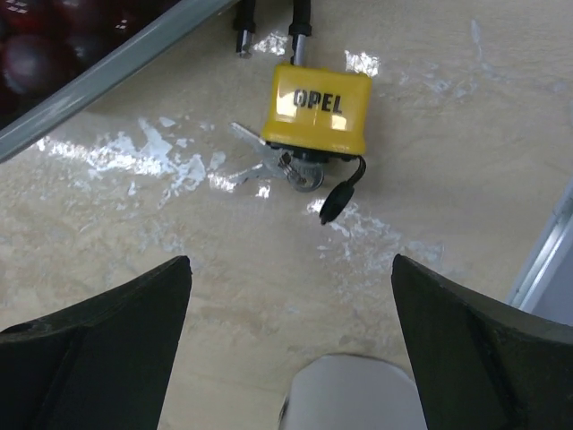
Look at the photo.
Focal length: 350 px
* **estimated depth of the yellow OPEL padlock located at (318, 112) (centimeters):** 15.6
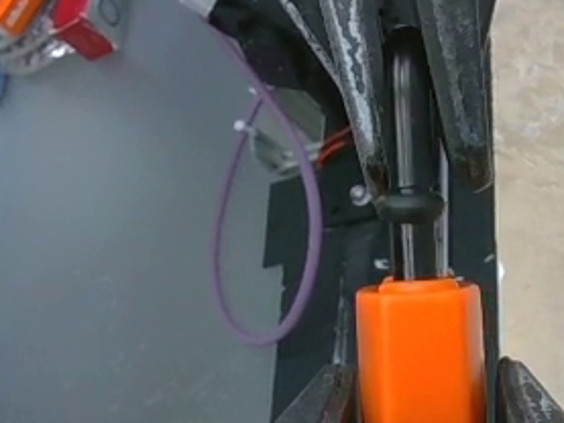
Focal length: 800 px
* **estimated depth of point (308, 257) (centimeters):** 52.3
